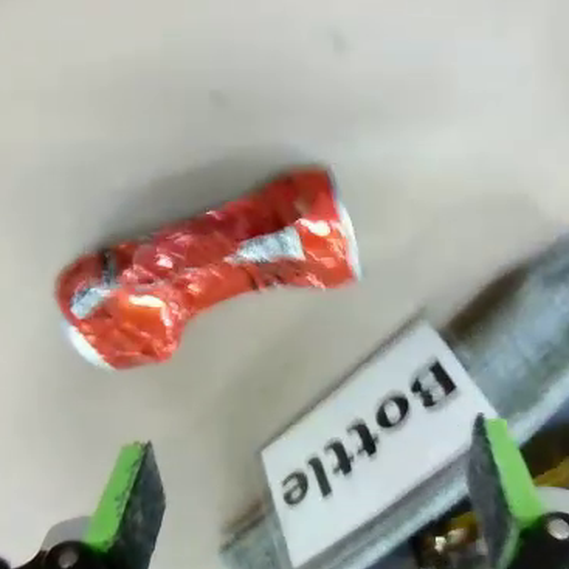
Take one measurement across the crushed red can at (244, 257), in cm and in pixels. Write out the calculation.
Real span: about 11.9 cm
Endpoints: (68, 330), (346, 216)
Span in the image = sqrt((346 - 68)^2 + (330 - 216)^2) = 300 px
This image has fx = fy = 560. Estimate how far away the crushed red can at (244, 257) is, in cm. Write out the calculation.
Distance = focal length * real span / span in the image = 560 * 11.9 / 300 = 22.2 cm
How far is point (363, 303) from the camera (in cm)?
26.3
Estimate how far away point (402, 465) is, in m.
0.216
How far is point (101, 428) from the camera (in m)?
0.294
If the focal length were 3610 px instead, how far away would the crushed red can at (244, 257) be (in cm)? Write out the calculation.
Distance = focal length * real span / span in the image = 3610 * 11.9 / 300 = 143.2 cm
